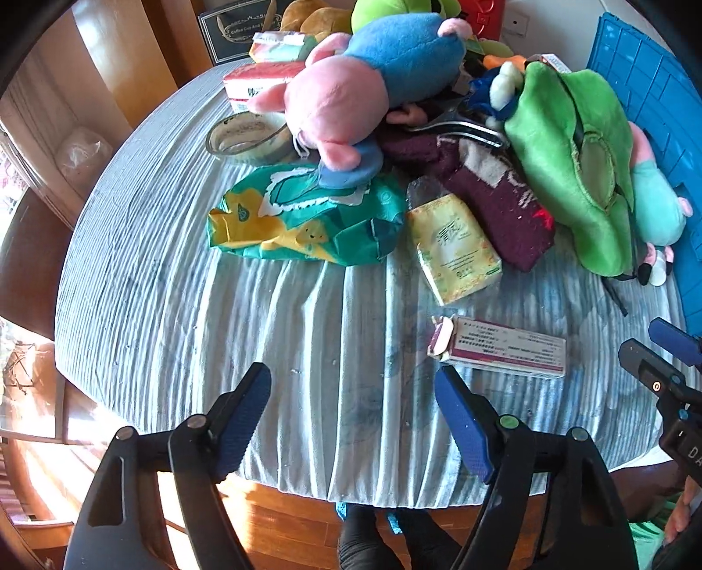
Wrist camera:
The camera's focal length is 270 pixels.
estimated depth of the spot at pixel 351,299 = 0.170 m
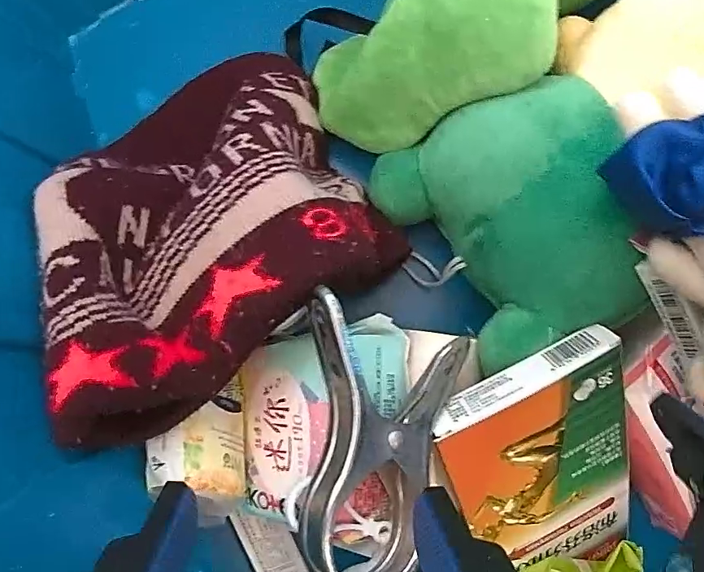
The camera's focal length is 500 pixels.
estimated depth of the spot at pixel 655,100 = 0.150 m
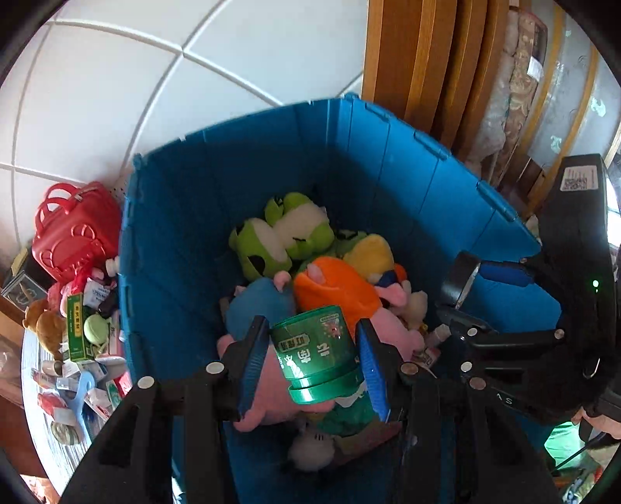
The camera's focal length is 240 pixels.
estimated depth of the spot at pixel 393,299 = 0.325 m
